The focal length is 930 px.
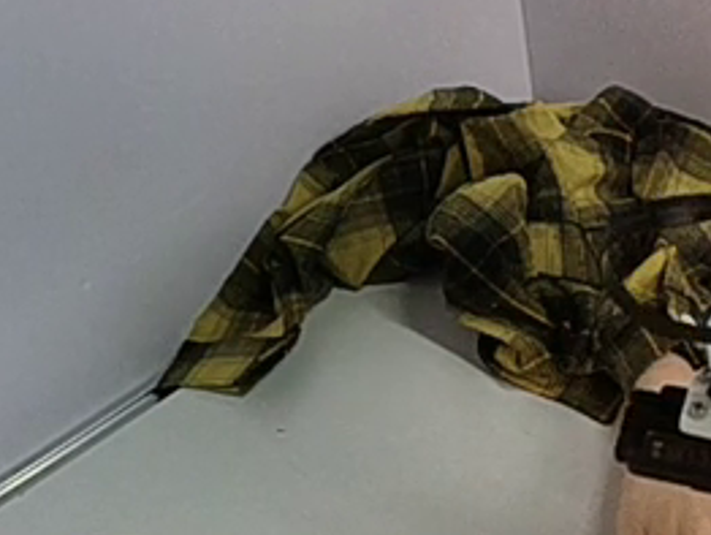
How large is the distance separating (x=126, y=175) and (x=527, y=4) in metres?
0.486

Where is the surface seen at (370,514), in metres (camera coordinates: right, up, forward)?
(0.012, -0.151, 0.559)

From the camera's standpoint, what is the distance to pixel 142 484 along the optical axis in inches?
23.97

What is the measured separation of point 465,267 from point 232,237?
219 mm

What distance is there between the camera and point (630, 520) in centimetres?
46.9

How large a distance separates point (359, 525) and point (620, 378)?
0.186 m

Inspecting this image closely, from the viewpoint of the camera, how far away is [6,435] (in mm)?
656

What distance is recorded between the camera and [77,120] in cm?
61.9

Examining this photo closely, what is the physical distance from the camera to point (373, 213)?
739mm

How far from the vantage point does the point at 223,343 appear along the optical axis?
0.717 meters

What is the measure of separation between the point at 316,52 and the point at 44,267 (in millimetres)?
288

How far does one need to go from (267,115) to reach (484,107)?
0.174 m

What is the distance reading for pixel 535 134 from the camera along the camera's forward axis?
2.226ft

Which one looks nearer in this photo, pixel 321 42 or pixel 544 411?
pixel 544 411

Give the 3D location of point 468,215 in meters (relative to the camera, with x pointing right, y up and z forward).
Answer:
(0.077, 0.035, 0.632)

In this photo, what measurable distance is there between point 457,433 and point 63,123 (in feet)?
1.118

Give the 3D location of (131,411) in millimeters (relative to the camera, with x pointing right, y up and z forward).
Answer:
(-171, -112, 694)

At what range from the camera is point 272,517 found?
1.866ft

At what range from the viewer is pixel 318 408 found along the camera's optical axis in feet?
2.124
